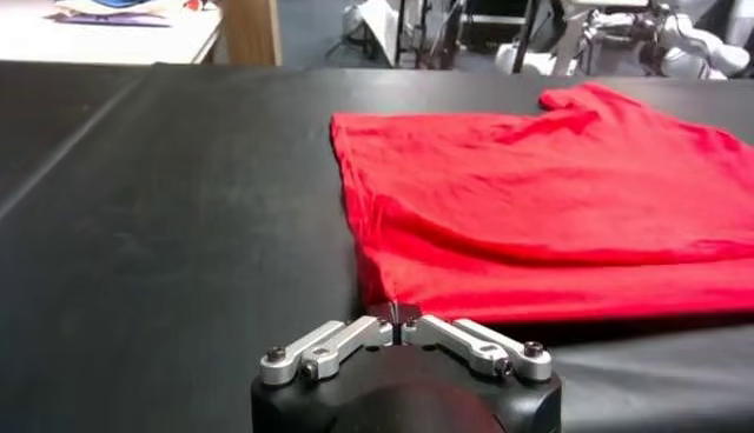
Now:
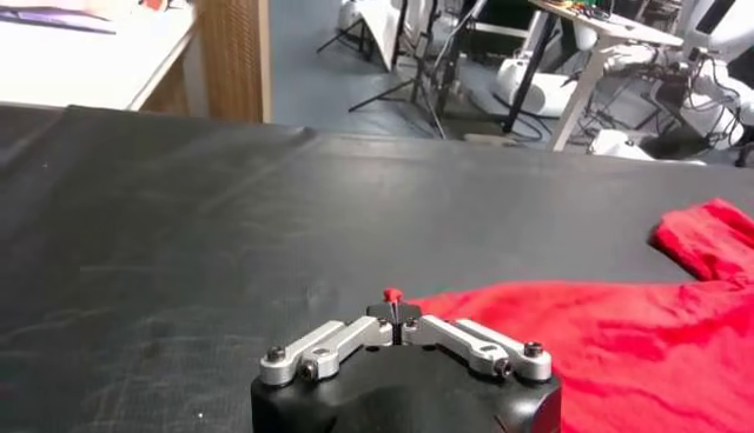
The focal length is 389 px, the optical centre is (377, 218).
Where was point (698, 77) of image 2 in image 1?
[663, 30]
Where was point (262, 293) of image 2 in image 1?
[281, 131]
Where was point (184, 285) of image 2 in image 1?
[239, 128]
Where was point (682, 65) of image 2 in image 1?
[648, 22]
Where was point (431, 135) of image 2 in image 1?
hidden
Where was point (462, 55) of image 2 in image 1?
[461, 47]
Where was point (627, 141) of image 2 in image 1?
hidden
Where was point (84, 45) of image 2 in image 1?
[152, 35]
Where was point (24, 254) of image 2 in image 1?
[154, 119]
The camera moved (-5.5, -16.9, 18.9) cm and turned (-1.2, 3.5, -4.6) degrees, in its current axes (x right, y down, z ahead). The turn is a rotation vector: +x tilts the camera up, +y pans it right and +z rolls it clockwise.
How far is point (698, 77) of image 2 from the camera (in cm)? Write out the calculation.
Same point in image 1: (663, 30)
Lens distortion: small
Without the rotation = (663, 30) rotated by (1.2, -3.5, 4.6) degrees = (644, 50)
Shift in x = 644 − 698 = -54 px
Pixels from centre = 644 − 377 = 267 px
Depth = (focal length × move right − pixels from centre × move ahead) / shift = (389 × (-5.5) − 267 × 18.9) / (-54) = (-2139.5 − 5046.3) / (-54) = -7185.8 / (-54) = 133.1 cm
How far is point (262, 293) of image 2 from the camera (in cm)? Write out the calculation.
Same point in image 1: (281, 131)
Lens distortion: small
Without the rotation = (281, 131) rotated by (1.2, -3.5, 4.6) degrees = (263, 112)
Shift in y = 112 − 293 = -181 px
Pixels from centre = 112 − 218 = -106 px
Depth = (focal length × move down − pixels from centre × move ahead) / shift = (389 × (-16.9) − (-106) × 18.9) / (-181) = (-6574.1 − (-2003.4)) / (-181) = -4570.7 / (-181) = 25.3 cm
